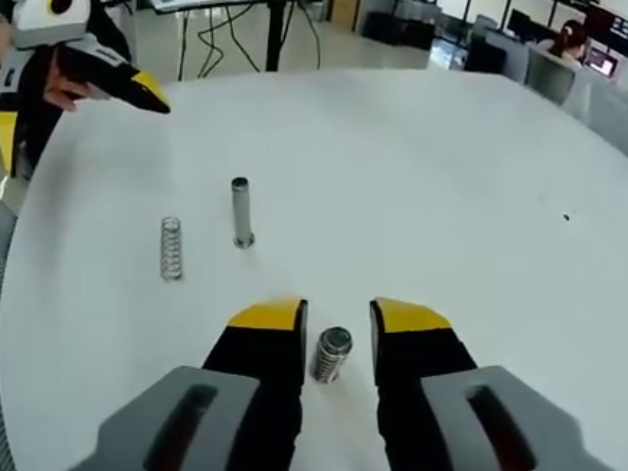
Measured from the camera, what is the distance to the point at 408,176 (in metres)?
0.35

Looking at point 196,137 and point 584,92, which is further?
point 584,92

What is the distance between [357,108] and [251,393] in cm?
49.5

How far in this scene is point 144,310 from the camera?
7.33 inches

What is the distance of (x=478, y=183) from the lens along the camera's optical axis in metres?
0.37

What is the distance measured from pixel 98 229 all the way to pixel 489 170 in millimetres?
498

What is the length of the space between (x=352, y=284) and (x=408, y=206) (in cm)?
12.4

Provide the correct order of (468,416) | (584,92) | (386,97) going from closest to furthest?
(468,416) < (386,97) < (584,92)

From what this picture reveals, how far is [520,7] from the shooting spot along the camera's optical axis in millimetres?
3065

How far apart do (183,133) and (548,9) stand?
5.64 metres

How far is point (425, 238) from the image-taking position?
277mm

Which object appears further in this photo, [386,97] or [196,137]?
[386,97]

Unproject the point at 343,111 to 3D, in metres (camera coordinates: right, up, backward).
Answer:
(0.048, 0.200, -0.466)

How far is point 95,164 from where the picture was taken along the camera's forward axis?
283 millimetres

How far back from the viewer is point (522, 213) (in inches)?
13.02

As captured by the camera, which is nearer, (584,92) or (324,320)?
(324,320)

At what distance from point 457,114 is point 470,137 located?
0.350 feet

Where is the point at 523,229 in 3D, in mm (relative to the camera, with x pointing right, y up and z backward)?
(250, -4, -306)

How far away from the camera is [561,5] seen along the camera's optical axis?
251.9cm

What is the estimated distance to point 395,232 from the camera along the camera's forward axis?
279mm

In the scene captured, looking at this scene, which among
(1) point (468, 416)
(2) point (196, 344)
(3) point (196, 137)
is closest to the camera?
(1) point (468, 416)

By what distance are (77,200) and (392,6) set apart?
5095 millimetres

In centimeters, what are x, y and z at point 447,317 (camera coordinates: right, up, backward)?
(10.1, -6.7, -21.5)
